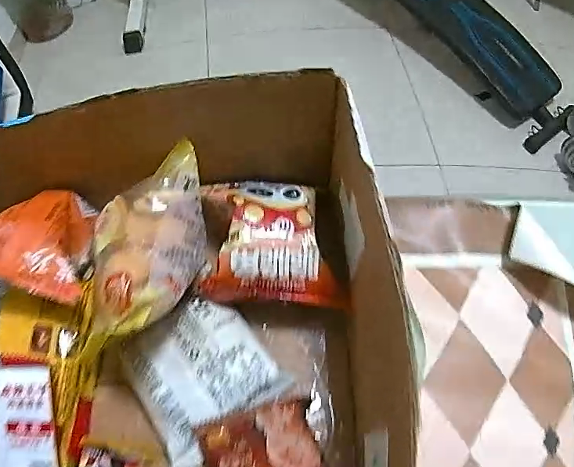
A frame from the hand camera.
Report the depth value at pixel (55,176). Report lengths in millimetres.
I'd say 296mm.
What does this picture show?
It shows a cardboard box holding several packaged items in colorful wrappers, seen from above in a room with a tiled floor.
Is the camera closer to the point at (357,208) than to pixel (265,6)? Answer yes or no.
Yes.
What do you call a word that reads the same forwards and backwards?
A palindrome
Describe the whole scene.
A brown cardboard box holds a mix of packets in orange, yellow, red and white wrappers. To its right is a surface with a brown and pale pink diamond pattern. Behind it is a light tiled floor, with a long dark padded object at the upper right.
need distance the point at (357,208) to pixel (55,176)
Report lengths in millimetres.
Best guess: 194mm.
how far away is pixel (50,214) from the camera in this shot
Report lengths in millimetres.
The camera is 282mm from pixel (50,214).
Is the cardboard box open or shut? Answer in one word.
Open
